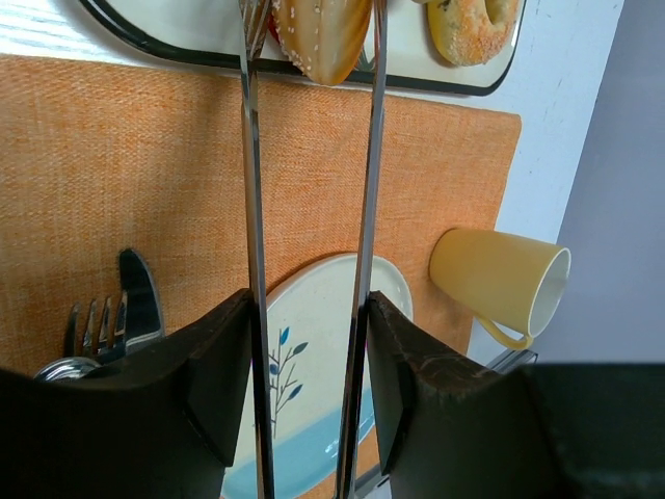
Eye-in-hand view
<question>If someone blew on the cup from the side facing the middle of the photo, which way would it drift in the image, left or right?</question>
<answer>right</answer>
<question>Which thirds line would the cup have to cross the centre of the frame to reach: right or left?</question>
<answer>left</answer>
